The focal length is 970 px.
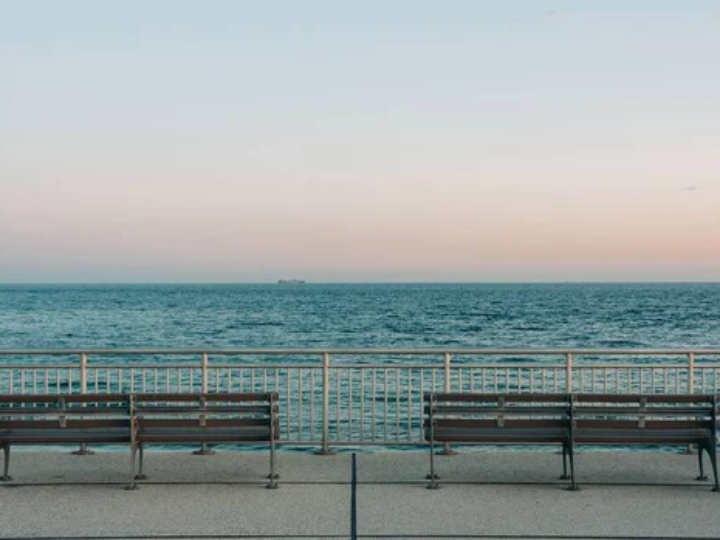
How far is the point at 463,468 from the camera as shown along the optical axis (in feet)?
33.9

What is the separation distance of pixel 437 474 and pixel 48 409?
12.9 ft

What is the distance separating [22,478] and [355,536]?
4.04 metres

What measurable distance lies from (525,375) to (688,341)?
105 feet

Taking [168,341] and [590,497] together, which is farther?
[168,341]

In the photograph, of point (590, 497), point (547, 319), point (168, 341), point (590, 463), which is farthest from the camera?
point (547, 319)

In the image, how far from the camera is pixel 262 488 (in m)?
9.34

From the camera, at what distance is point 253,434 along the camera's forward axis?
9324 mm

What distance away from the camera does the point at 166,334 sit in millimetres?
62876

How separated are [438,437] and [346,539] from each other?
2.25 meters

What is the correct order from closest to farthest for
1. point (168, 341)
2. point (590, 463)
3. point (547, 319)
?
point (590, 463), point (168, 341), point (547, 319)

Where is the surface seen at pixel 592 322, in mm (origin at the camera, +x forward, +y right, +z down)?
(75936, 18047, 4099)

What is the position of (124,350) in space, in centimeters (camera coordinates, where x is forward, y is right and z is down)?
(1109, -269, 92)

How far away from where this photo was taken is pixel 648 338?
59174 millimetres

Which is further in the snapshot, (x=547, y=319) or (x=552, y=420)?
(x=547, y=319)

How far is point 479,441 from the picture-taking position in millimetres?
9324

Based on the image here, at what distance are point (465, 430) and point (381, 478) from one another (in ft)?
3.35

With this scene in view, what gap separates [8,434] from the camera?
9303mm

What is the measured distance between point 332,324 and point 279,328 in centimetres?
578

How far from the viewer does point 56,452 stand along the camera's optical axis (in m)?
11.4

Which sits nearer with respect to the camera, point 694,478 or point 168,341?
point 694,478

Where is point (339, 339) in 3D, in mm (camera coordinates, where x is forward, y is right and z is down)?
(58266, -1207, 4177)

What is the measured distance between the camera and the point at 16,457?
10.9 m
